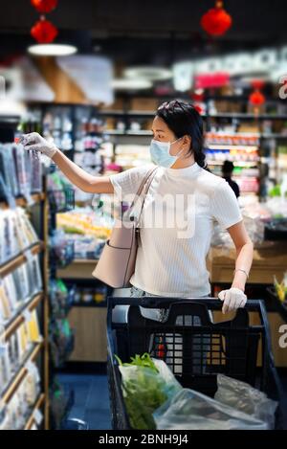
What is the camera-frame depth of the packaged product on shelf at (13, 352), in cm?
323.6
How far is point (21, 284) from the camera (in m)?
3.408
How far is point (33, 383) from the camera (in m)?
3.532
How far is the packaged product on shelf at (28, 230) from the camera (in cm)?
352.9
